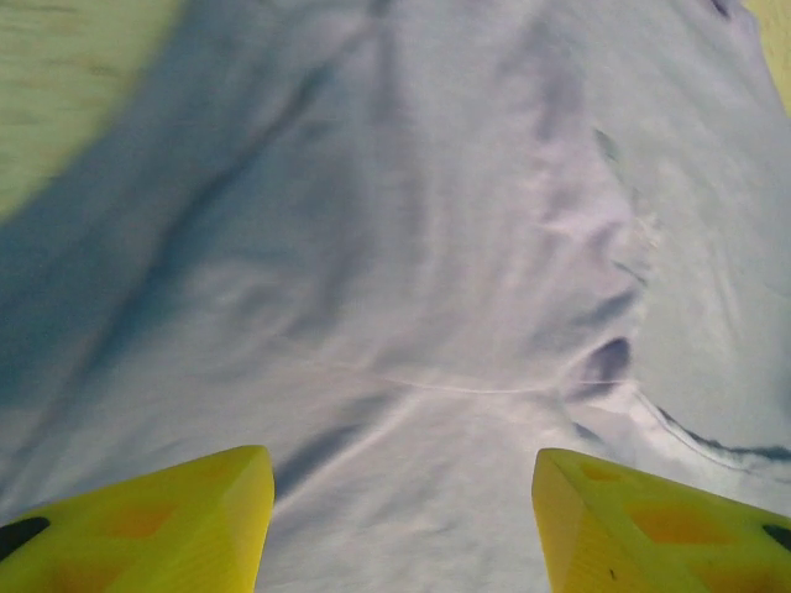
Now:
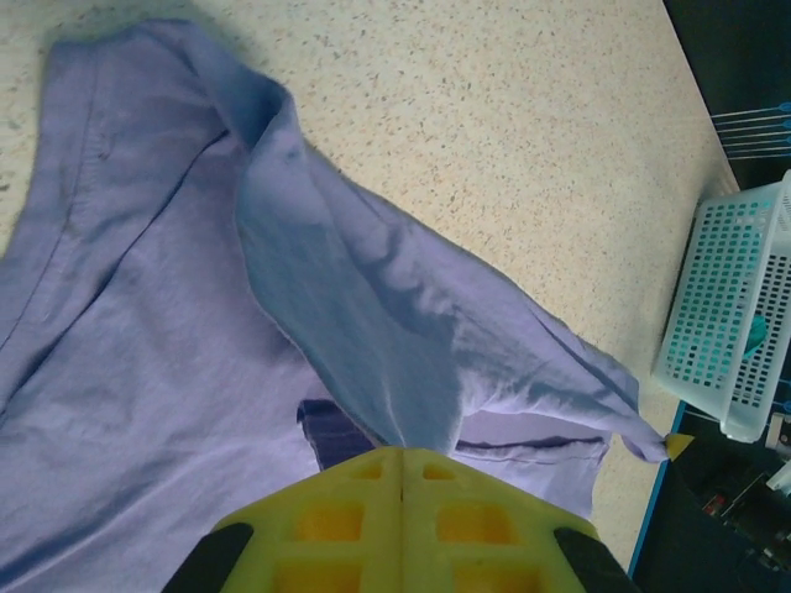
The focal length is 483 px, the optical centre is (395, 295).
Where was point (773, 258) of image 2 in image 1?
out of view
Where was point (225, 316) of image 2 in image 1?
hidden
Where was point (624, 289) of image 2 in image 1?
out of view
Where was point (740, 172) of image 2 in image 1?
out of view
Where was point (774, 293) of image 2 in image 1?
out of view
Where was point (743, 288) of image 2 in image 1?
out of view
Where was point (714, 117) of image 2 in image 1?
out of view
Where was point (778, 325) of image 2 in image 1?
out of view
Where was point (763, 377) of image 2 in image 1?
out of view
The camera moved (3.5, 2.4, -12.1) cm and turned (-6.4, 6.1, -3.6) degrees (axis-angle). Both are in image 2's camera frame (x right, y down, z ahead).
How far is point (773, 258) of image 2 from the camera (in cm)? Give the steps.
Same point in image 1: out of view, so can't triangulate
Depth ≈ 77.0 cm
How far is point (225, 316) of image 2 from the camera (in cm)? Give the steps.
Same point in image 1: hidden, so can't triangulate
Depth ≈ 26.0 cm
